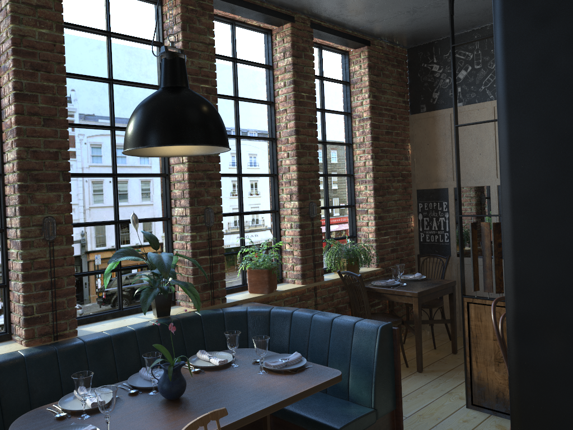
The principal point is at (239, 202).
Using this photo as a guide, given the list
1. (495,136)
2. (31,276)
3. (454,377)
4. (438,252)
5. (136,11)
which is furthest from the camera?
(438,252)

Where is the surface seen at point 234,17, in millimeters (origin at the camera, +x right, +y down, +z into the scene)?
(-47, -1617, 4320)

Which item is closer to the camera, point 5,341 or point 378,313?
point 5,341

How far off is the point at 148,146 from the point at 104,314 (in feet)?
5.69

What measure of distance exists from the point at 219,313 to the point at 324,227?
2.01m

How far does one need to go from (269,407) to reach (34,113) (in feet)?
6.92

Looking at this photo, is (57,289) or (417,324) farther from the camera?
(417,324)

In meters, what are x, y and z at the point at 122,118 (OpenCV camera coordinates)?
(-0.87, -0.62, 3.64)

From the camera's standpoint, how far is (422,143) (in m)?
5.70

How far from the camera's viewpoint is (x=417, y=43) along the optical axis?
18.6 ft

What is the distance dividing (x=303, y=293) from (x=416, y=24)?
296cm

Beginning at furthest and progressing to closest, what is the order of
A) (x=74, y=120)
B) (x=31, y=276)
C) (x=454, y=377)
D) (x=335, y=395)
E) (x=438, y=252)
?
(x=438, y=252) > (x=454, y=377) > (x=74, y=120) > (x=335, y=395) > (x=31, y=276)

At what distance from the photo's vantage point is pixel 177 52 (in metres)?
2.36

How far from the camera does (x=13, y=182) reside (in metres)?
2.91

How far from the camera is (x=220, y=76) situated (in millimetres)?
4274

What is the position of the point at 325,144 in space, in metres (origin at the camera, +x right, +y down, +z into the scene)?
(0.90, -0.61, 5.18)

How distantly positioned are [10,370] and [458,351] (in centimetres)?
416

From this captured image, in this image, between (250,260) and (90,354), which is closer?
(90,354)

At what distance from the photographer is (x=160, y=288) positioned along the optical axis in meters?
3.33

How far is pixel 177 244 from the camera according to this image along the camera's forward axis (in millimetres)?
3800

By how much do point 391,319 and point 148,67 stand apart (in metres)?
3.09

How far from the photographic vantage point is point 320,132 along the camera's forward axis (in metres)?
5.16

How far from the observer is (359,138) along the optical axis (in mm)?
5397
